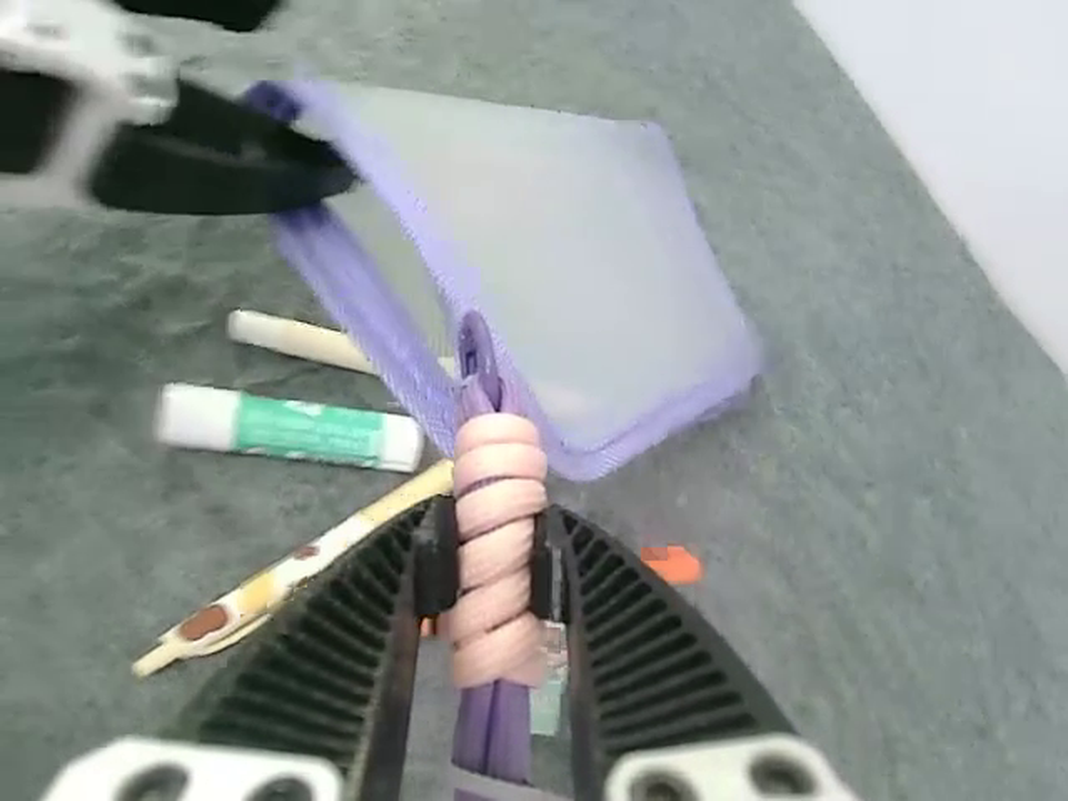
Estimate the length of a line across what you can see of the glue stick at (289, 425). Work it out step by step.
Actual size ≈ 1.9 cm
Edge pixels: (286, 457), (292, 401)
Size in the image = sqrt((292 - 286)^2 + (457 - 401)^2) = 56 px
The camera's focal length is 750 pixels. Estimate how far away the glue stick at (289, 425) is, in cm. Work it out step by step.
Distance from the camera = focal length * actual size / size in the image = 750 * 1.9 / 56 = 25.4 cm
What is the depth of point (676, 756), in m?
0.076
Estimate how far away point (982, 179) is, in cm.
43.9
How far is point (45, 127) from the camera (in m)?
0.139
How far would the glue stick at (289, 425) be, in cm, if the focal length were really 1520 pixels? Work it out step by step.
Distance from the camera = focal length * actual size / size in the image = 1520 * 1.9 / 56 = 51.6 cm
